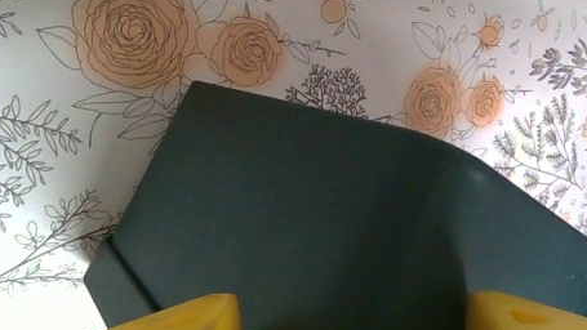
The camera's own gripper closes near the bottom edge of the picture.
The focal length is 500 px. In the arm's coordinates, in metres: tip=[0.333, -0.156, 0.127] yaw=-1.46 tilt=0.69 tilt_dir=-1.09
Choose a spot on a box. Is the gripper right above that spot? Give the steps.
Box: at (352, 221)
Spot straight below the gripper: (353, 314)
Error right in the image ≈ 0.004 m
Error up in the image ≈ 0.017 m
Image right, in the arm's axes = (cos(yaw), sin(yaw)) = (cos(-1.46), sin(-1.46)) = (0.111, -0.994)
Image up, in the arm's axes = (-sin(yaw), cos(yaw)) = (0.994, 0.111)
Move = error right · image right + error up · image up = 0.004 · (0.111, -0.994) + 0.017 · (0.994, 0.111) = (0.017, -0.002) m
Goal = tip + move = (0.333, -0.156) + (0.017, -0.002) = (0.350, -0.158) m
Distance to move = √(0.017² + (-0.002)²) = 0.017 m
Lined up (within 0.02 m)? 0.017 < 0.02, so yes
